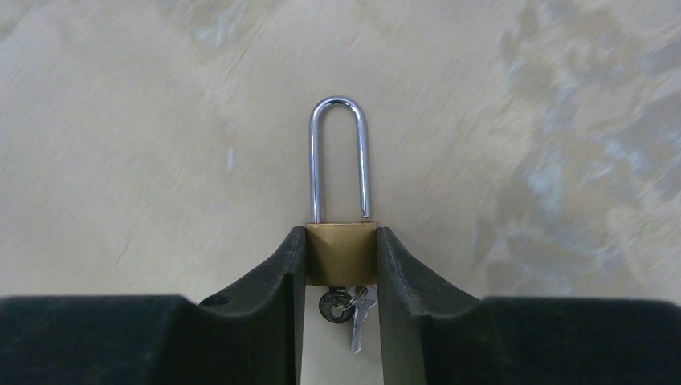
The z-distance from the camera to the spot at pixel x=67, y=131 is 6.3 inches.
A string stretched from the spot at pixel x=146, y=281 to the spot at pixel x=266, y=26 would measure 5.1 inches.
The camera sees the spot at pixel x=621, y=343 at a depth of 1.3 inches.
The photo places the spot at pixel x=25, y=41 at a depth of 6.3 inches.
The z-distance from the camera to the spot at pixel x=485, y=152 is 5.9 inches.
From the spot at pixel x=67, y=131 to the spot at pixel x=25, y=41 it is 1.8 inches.
